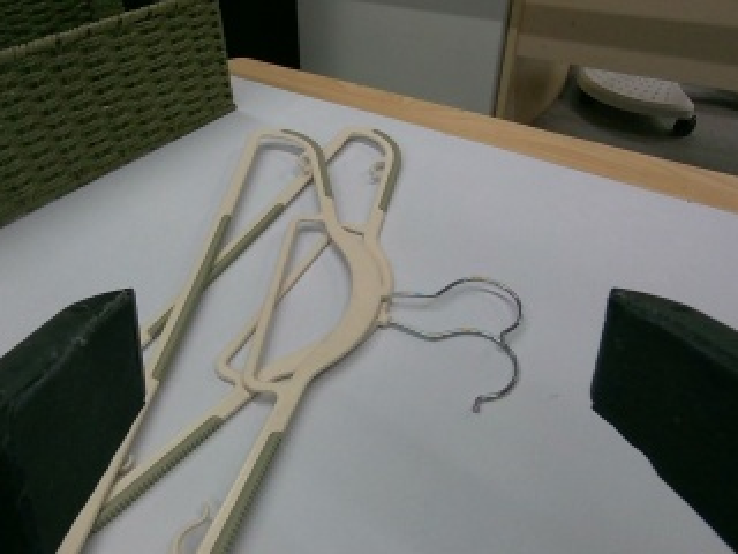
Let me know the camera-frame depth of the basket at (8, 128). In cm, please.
35.5
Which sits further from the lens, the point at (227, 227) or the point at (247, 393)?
point at (227, 227)
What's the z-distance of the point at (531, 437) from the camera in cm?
24.7
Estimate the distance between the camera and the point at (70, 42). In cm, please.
37.0
